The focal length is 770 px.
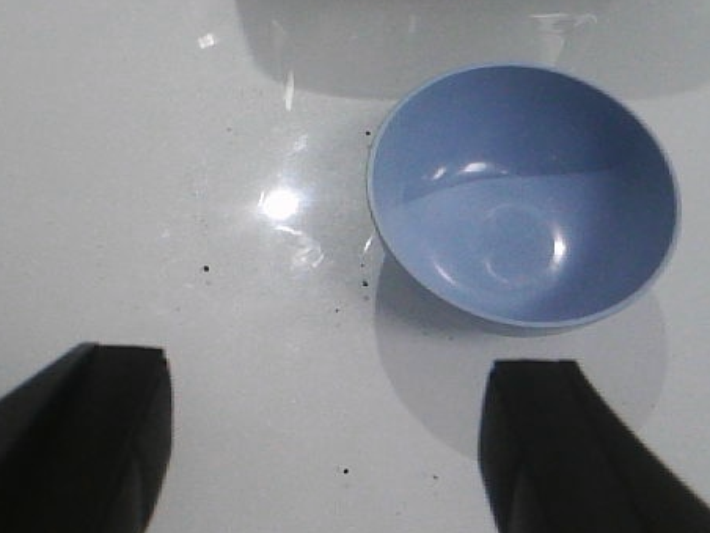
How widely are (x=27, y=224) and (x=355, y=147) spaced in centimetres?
17.3

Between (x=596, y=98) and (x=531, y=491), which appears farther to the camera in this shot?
(x=596, y=98)

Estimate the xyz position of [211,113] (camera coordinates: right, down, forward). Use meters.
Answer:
(-0.079, -0.083, 0.416)

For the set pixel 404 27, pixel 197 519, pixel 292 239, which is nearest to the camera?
pixel 197 519

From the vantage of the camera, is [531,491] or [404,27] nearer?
[531,491]

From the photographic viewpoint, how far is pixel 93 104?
1.367 ft

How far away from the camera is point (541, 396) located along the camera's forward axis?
10.4cm

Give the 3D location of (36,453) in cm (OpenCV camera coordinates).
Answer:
(-3.6, 2.1, 8.9)

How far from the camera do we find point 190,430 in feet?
1.115

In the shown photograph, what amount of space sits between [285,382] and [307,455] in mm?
34

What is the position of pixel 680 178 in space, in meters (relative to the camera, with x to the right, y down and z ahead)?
(0.170, -0.046, 0.408)

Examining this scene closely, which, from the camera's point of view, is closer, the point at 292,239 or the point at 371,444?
the point at 371,444

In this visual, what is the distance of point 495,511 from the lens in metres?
0.109

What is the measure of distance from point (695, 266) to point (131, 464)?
1.155ft

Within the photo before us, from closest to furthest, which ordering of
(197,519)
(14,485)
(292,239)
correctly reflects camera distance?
(14,485), (197,519), (292,239)

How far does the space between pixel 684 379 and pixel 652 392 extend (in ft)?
0.054

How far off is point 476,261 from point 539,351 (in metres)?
0.052

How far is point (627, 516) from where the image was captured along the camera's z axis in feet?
0.275

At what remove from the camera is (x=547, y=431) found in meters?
0.097

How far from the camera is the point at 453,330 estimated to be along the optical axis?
367mm

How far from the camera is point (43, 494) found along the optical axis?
86 millimetres

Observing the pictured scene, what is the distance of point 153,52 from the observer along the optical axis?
43.4 cm
